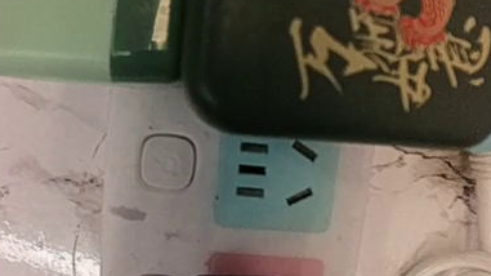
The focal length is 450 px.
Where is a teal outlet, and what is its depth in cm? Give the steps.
Pixel: (277, 183)
Edge pixels: (218, 180), (334, 188)
Size in the image = √((334 - 218)² + (188 - 180)²) = 116 px
True size ≈ 3.3 cm
Distance = focal length · true size / size in the image = 450 · 3.3 / 116 = 12.8 cm
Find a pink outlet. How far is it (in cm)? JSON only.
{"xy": [303, 274], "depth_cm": 12.6}
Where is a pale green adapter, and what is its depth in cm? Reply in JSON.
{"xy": [54, 13], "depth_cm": 7.7}
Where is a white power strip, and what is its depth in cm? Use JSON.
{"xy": [163, 236], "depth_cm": 12.4}
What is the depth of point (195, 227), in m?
0.125
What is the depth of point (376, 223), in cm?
15.6
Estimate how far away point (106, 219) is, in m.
0.124
